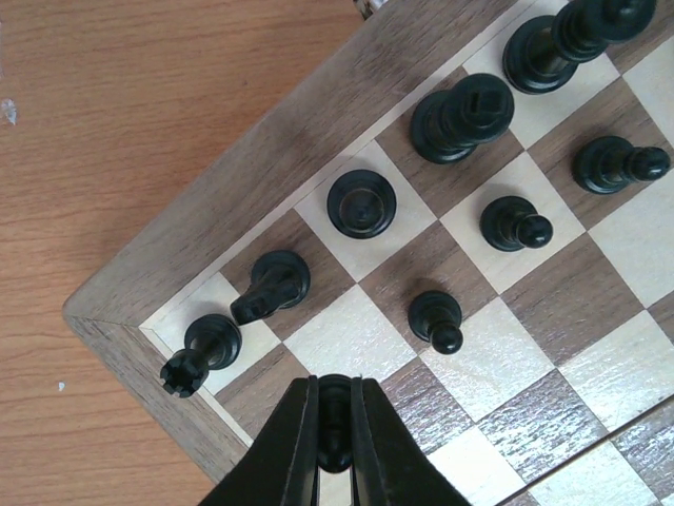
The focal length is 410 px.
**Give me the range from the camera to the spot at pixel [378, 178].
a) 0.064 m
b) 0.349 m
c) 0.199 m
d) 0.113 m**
d

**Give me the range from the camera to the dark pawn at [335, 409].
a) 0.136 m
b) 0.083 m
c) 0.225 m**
b

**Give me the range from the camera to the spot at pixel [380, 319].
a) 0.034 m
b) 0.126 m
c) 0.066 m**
b

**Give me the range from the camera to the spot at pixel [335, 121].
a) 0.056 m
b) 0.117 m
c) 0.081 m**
b

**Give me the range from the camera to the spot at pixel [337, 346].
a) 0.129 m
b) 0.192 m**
a

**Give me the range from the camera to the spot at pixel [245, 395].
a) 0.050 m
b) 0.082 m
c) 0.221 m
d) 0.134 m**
d

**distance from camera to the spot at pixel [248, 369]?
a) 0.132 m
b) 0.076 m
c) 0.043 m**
a

